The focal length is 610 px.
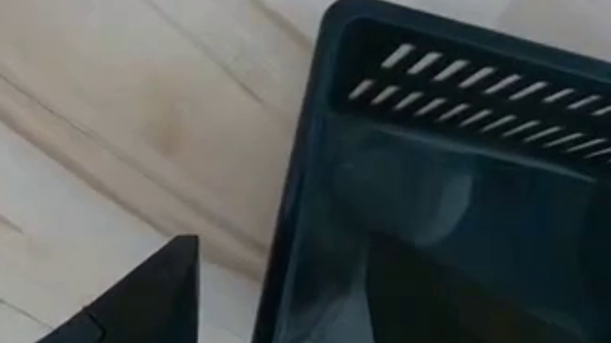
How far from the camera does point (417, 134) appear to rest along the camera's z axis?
0.187 meters

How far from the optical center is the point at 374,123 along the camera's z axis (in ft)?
0.602

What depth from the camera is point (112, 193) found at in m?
0.177

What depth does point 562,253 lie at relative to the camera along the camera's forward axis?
20.6cm

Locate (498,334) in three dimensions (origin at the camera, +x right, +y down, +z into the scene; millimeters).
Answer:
(21, 18, 72)

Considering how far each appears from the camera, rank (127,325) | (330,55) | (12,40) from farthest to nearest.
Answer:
1. (12,40)
2. (330,55)
3. (127,325)

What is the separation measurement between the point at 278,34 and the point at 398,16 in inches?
2.33

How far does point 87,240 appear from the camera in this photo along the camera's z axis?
17.9 cm

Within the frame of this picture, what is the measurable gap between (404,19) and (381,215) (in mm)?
82

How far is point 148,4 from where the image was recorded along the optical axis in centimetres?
16.6

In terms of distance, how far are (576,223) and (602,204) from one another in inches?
0.40

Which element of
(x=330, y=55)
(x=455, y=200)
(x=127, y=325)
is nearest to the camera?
(x=127, y=325)

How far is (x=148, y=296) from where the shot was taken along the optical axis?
7.5 cm

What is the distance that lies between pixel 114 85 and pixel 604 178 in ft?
0.501

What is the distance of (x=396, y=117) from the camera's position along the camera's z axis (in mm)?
180

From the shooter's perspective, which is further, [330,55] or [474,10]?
[474,10]

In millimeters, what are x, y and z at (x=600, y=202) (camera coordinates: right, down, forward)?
(91, 10, 204)

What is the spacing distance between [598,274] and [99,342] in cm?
18.6

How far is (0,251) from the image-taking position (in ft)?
0.575

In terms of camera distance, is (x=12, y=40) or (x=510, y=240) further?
(x=510, y=240)

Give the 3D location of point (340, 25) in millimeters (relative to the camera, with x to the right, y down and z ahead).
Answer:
(6, -29, 120)

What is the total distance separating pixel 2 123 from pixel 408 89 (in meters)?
0.114
